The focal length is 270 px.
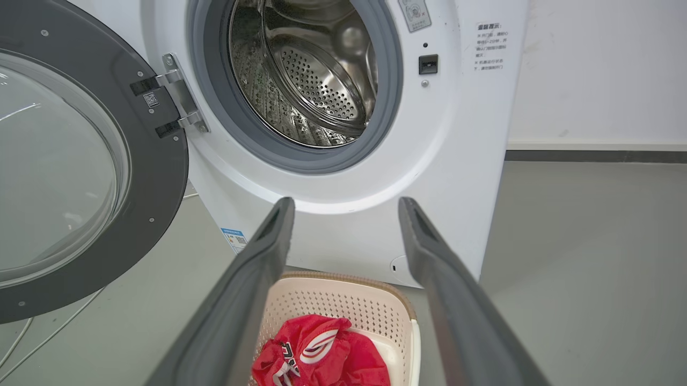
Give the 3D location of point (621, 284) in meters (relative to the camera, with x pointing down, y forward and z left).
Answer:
(0.201, 0.530, -0.599)

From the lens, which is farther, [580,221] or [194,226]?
[194,226]

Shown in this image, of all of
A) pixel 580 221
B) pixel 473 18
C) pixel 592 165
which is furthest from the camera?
pixel 592 165

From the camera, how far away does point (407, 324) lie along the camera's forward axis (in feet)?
1.404

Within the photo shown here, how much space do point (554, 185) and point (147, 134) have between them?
1.058 m

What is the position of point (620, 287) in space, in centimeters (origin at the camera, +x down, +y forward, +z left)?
(20.5, 52.7, -59.2)

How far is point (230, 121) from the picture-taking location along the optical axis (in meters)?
0.485

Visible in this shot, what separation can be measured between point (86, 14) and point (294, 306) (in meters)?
0.591

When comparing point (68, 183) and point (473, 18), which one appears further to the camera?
point (68, 183)

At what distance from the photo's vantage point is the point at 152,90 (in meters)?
0.424

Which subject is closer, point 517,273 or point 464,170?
point 464,170

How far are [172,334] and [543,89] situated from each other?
48.30 inches

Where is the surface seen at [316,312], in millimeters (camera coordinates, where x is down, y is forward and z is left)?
(262, 565, 52)

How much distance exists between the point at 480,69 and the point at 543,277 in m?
0.533

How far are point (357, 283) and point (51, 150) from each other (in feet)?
1.667

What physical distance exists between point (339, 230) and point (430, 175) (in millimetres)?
225

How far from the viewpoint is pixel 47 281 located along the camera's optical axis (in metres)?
0.381

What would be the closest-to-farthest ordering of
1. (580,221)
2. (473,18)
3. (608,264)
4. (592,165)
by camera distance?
(473,18)
(608,264)
(580,221)
(592,165)

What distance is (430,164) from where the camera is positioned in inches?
15.18

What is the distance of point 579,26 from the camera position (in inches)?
26.22

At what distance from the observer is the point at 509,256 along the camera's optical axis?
0.641 m

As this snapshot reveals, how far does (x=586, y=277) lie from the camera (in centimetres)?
55.9

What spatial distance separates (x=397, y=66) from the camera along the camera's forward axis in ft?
1.110
